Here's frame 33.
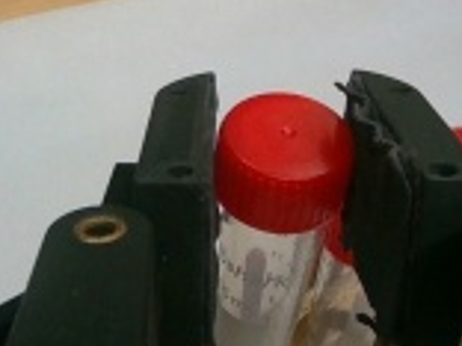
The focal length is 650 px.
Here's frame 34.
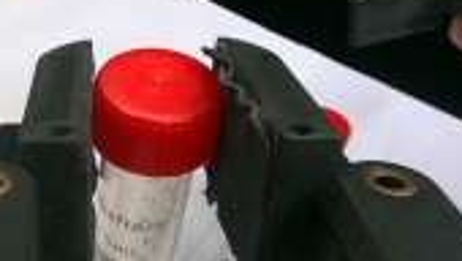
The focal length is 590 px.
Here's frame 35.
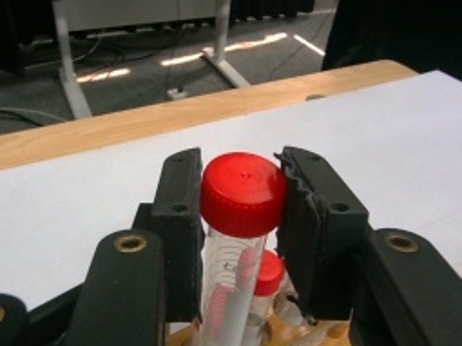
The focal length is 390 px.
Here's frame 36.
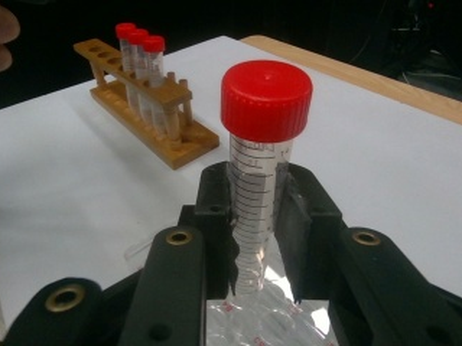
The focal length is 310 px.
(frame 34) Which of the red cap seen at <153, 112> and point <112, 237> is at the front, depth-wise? the red cap seen at <153, 112>
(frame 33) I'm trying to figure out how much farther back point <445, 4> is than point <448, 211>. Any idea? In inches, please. around 13.7 inches
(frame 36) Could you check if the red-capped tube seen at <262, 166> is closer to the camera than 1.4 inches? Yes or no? no
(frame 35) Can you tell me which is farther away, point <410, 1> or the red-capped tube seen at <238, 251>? point <410, 1>
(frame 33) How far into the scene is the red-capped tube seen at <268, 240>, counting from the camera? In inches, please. around 3.8 inches
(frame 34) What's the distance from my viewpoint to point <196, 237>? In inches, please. around 14.1 inches
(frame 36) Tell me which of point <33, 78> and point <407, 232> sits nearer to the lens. point <407, 232>
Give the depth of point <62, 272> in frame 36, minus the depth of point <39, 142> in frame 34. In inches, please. 7.6 inches
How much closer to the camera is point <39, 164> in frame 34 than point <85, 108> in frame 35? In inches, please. 58.9 inches
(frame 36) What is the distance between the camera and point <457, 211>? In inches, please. around 11.4 inches
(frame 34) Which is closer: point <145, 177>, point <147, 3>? point <145, 177>
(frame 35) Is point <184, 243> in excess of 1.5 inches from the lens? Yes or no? yes
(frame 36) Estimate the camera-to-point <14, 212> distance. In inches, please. around 12.4 inches
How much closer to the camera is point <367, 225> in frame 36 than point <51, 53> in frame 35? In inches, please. 65.9 inches
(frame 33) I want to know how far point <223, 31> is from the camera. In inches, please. around 15.3 inches
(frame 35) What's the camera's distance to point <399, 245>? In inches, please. around 2.8 inches
